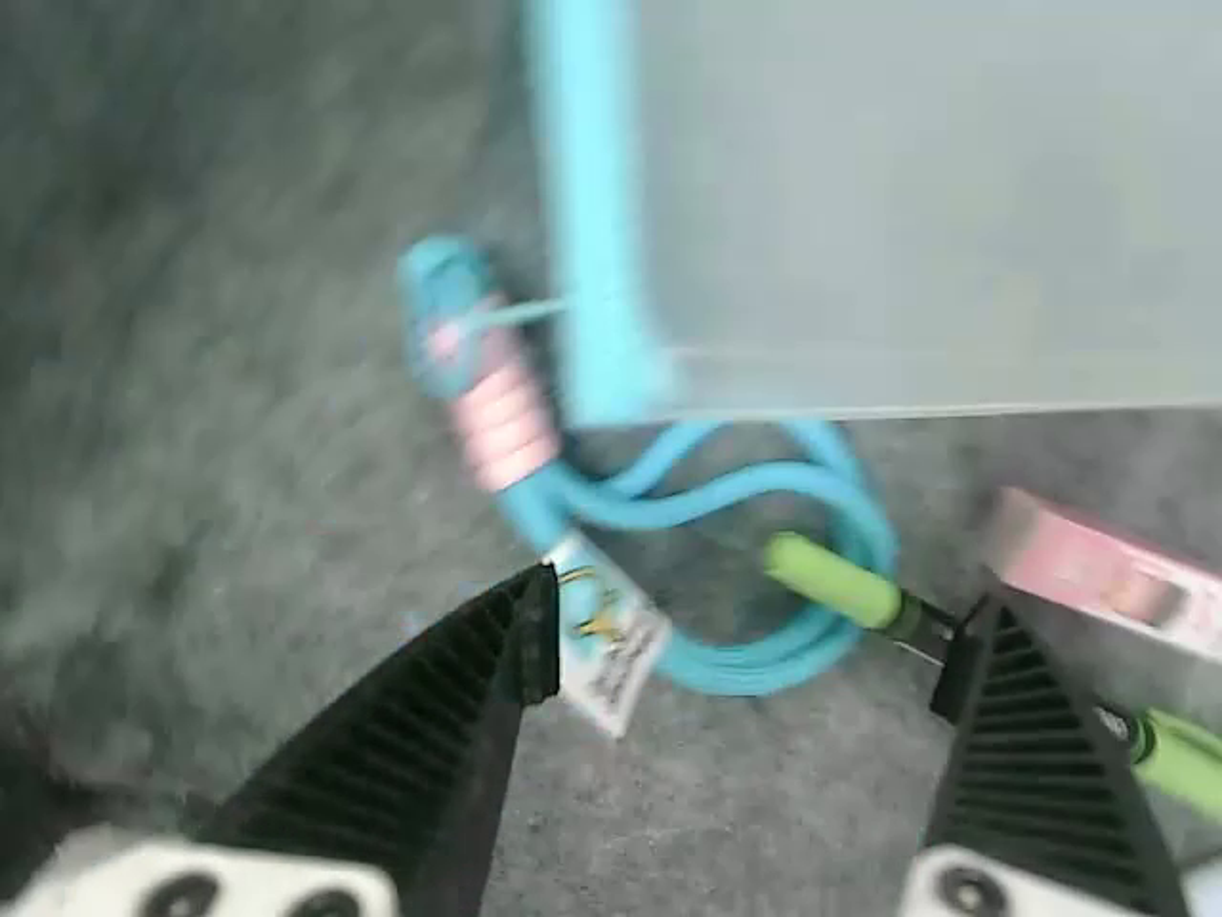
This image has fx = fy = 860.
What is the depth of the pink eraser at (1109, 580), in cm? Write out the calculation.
Actual span ≈ 1.7 cm
Endpoints: (1095, 616), (1126, 538)
Apparent span = √((1126 - 1095)² + (616 - 538)²) = 84 px
Distance from the camera = focal length · actual span / apparent span = 860 · 1.7 / 84 = 17.4 cm
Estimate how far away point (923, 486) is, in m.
0.173
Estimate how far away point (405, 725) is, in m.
0.095
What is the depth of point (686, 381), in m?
0.163
